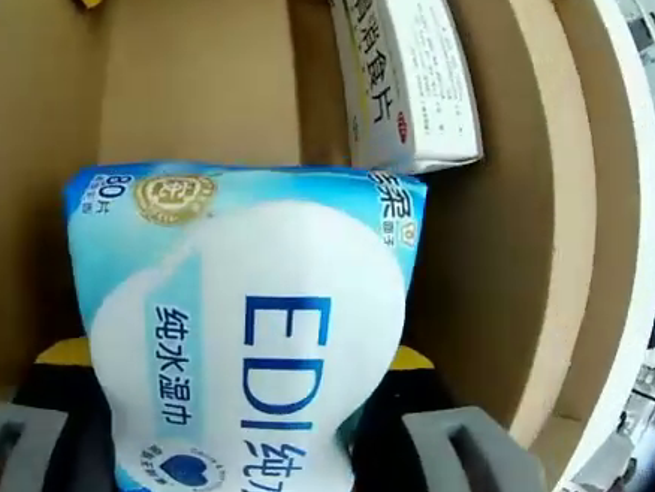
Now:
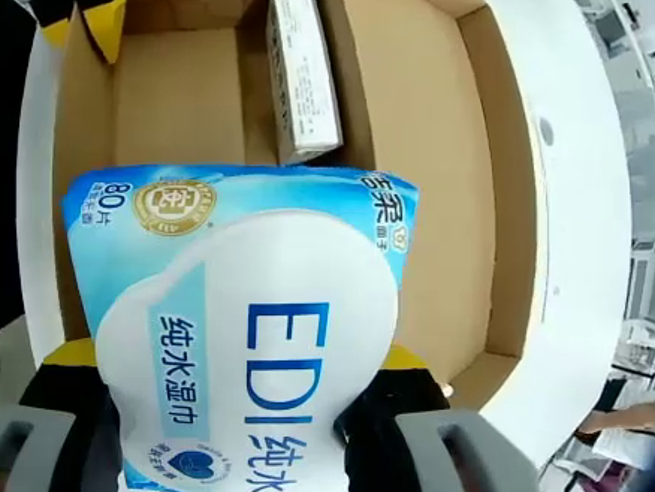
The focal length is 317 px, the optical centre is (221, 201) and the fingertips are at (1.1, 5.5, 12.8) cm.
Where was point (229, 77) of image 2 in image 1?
[277, 38]
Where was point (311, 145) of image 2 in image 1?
[441, 155]
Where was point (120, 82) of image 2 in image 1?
[110, 41]
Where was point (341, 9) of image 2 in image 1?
out of view
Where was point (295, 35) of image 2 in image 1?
out of view
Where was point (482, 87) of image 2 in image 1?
[586, 85]
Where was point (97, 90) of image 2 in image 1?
[70, 44]
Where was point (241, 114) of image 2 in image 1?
[296, 92]
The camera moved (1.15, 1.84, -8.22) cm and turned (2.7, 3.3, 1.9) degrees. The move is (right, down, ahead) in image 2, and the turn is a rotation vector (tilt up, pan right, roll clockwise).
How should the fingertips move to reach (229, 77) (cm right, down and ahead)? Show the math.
Match in image 1: (277, 38)
Lens distortion: too large to triangulate
Depth by eye ~ 23.2 cm
Right of the camera ~ 0.6 cm
Down from the camera ~ -9.7 cm
From the fingertips = (right, down, depth) - fingertips = (0.6, -9.7, 23.2) - (1.1, 5.5, 12.8) = (-0.5, -15.2, 10.4) cm
Would closing now pinch that exact spot? no
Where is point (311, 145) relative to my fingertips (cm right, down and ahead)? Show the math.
Match in image 1: (441, 155)
Lens distortion: too large to triangulate
Depth by eye ~ 16.2 cm
Right of the camera ~ 4.8 cm
Down from the camera ~ -3.0 cm
From the fingertips = (right, down, depth) - fingertips = (4.8, -3.0, 16.2) - (1.1, 5.5, 12.8) = (3.7, -8.5, 3.4) cm
Would closing now pinch that exact spot? no
